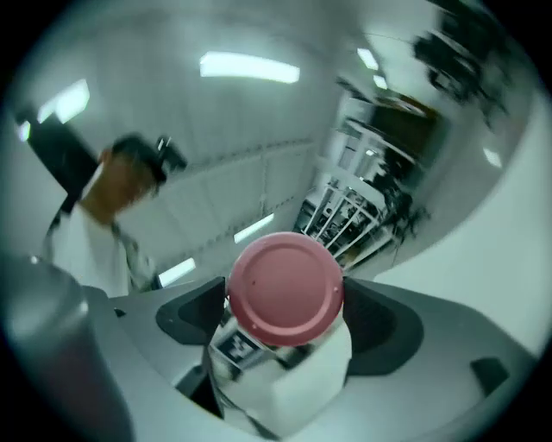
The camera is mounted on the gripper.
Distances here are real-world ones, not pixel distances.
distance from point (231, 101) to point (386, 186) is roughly 2.7 metres
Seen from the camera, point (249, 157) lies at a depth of 1.9 metres.
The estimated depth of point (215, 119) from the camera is 1.4 metres.
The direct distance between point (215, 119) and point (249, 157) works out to 0.8 metres.
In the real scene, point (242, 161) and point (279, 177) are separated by 1.4 metres, point to point.
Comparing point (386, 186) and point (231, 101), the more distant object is point (386, 186).
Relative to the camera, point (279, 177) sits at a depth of 3.1 metres.
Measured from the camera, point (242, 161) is 1.9 metres away.
